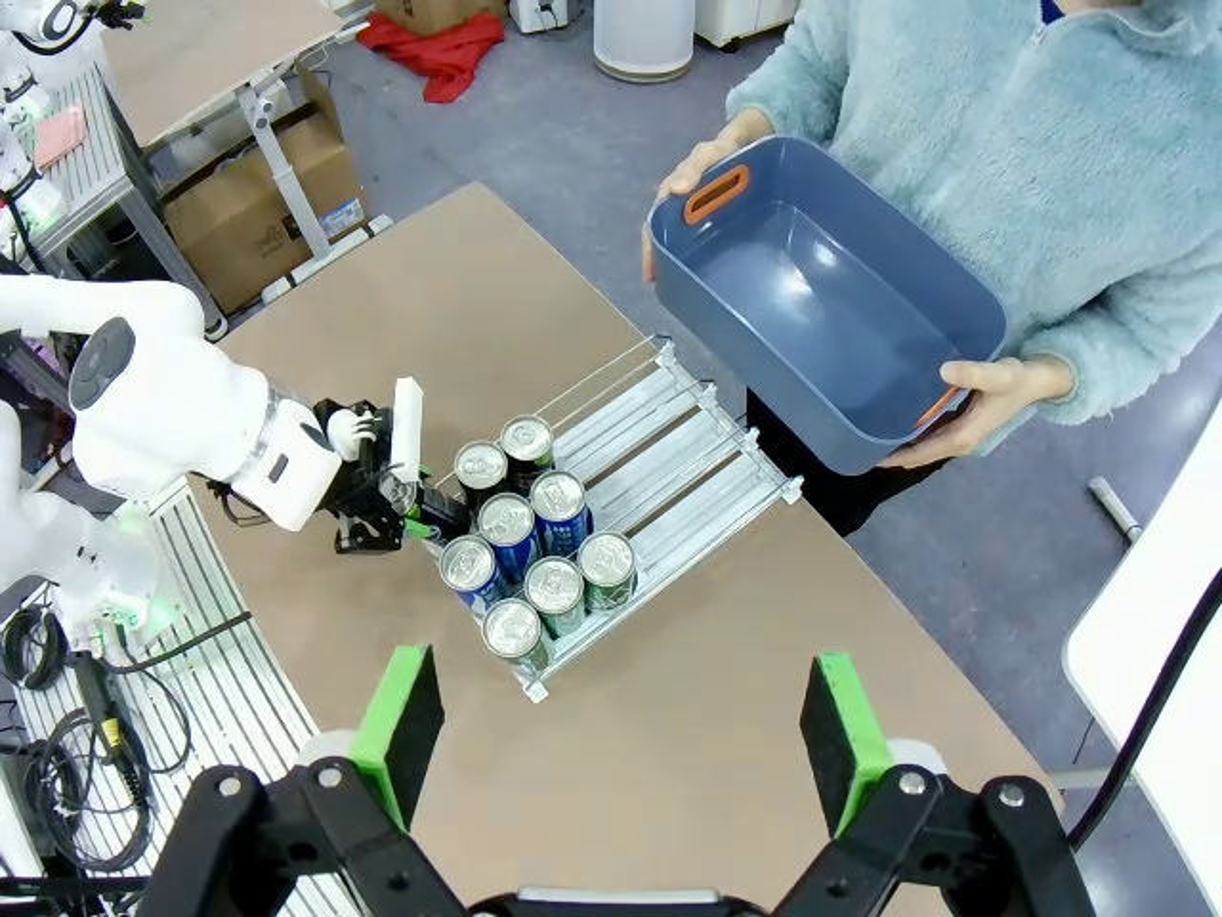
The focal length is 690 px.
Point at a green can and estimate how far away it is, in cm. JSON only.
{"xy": [604, 558], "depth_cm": 60.6}
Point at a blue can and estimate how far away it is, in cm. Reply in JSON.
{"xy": [558, 495], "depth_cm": 63.2}
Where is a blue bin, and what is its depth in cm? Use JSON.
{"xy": [825, 297], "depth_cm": 62.4}
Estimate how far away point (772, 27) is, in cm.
240.3
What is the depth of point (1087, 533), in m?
1.703
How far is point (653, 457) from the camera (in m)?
0.793
